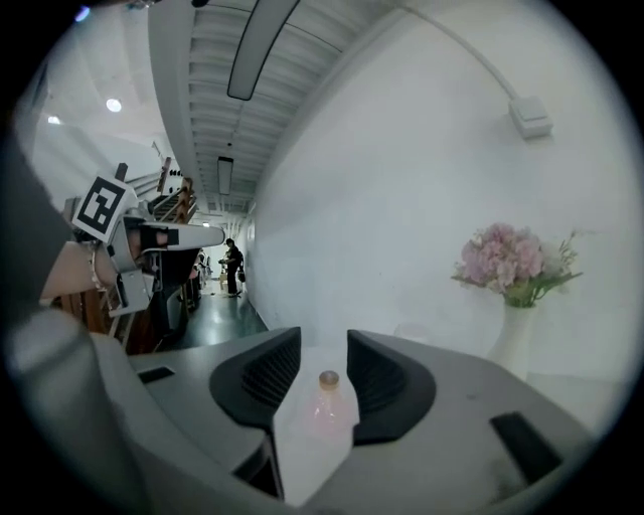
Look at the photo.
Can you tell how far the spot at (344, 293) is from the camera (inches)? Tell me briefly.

The spot at (344, 293) sits 27.0 in from the camera.

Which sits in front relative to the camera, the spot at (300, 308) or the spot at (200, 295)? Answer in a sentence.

Between the spot at (300, 308) and the spot at (200, 295), the lens is nearest to the spot at (300, 308).

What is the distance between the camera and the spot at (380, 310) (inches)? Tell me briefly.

The spot at (380, 310) is at a depth of 20.4 in.

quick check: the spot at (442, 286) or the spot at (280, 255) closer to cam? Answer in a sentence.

Of the spot at (442, 286) and the spot at (280, 255), the camera is closer to the spot at (442, 286).

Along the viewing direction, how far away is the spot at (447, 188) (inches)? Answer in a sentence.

The distance from the camera to the spot at (447, 188) is 12.8 in.

